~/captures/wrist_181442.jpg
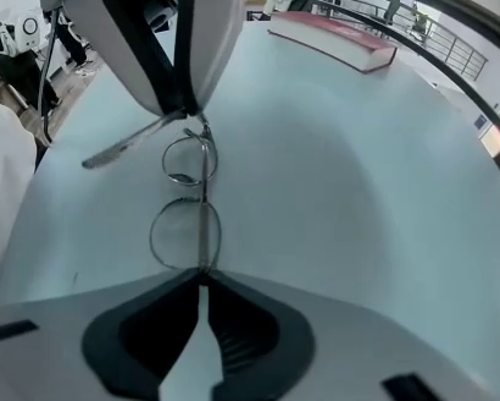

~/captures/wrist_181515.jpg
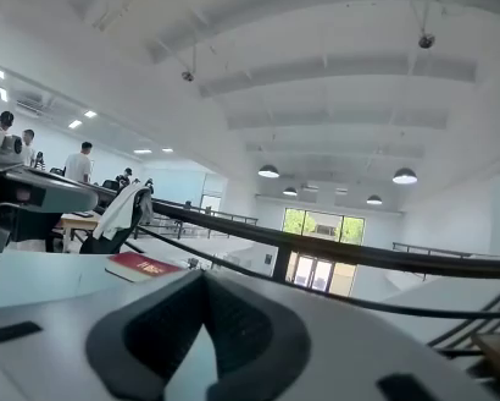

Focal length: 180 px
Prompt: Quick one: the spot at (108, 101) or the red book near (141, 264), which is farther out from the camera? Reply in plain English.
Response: That's the spot at (108, 101).

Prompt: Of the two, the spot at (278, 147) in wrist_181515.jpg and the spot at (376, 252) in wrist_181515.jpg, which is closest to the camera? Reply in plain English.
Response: The spot at (376, 252) in wrist_181515.jpg, it seems.

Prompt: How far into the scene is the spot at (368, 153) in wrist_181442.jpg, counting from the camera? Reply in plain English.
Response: Close to 0.192 m.

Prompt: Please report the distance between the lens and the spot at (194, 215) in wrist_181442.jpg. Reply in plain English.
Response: That's 0.144 m.

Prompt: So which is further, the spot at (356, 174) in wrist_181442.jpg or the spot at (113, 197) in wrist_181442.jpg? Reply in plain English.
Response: It would be the spot at (356, 174) in wrist_181442.jpg.

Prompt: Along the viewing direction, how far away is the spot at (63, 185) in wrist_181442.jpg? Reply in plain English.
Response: 0.142 m from the camera.

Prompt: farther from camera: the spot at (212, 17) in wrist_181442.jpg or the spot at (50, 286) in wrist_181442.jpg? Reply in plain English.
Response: That would be the spot at (50, 286) in wrist_181442.jpg.

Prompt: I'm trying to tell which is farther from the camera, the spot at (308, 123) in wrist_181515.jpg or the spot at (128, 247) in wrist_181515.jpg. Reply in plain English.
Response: I think the spot at (308, 123) in wrist_181515.jpg.

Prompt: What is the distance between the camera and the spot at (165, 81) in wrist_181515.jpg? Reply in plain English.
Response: The spot at (165, 81) in wrist_181515.jpg sits about 2.975 m away.

